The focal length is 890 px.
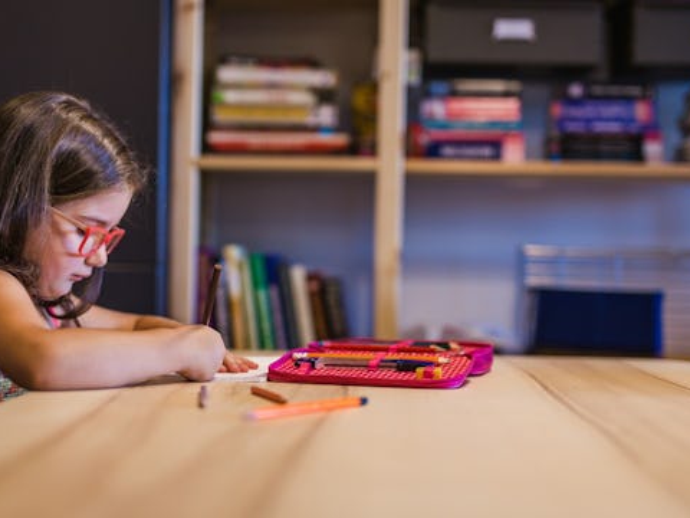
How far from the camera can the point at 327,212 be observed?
7.63 feet

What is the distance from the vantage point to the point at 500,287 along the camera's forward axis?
7.66 feet

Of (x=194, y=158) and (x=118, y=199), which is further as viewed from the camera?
(x=194, y=158)

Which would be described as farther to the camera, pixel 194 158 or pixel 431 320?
pixel 431 320

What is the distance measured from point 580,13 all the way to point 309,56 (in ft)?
2.20

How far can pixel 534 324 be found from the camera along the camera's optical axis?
2.18 metres

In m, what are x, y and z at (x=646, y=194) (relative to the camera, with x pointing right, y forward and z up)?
(0.78, 2.33, 0.16)

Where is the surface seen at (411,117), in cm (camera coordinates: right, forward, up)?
(17, 232, 37)

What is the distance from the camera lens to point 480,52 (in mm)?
2034

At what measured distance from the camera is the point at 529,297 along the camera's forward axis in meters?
2.27

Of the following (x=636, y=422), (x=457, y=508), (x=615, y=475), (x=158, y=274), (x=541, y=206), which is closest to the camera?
(x=457, y=508)

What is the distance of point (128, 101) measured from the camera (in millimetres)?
1872

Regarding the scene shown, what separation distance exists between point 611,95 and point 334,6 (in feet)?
2.36

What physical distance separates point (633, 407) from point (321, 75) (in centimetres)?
138

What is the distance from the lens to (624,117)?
2.07m

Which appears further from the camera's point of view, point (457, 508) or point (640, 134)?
point (640, 134)

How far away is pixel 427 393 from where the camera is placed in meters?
0.87

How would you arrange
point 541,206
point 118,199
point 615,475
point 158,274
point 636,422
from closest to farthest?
point 615,475 → point 636,422 → point 118,199 → point 158,274 → point 541,206

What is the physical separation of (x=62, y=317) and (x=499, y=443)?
77 cm

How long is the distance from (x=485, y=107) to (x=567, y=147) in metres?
0.22

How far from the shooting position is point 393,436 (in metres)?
0.64

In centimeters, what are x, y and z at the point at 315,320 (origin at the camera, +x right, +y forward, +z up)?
(-7, 210, -14)

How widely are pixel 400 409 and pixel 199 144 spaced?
53.9 inches
